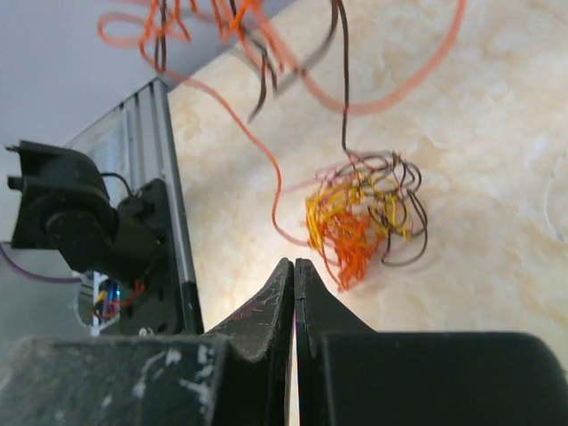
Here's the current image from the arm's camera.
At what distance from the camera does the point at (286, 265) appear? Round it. Roughly 14cm from the viewpoint.
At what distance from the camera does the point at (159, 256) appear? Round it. Roughly 40cm from the viewpoint.
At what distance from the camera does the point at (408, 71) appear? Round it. Roughly 36cm from the viewpoint.
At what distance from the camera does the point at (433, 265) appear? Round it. Roughly 27cm from the viewpoint.
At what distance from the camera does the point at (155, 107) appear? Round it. Roughly 56cm from the viewpoint.
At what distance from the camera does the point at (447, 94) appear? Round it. Roughly 33cm from the viewpoint.
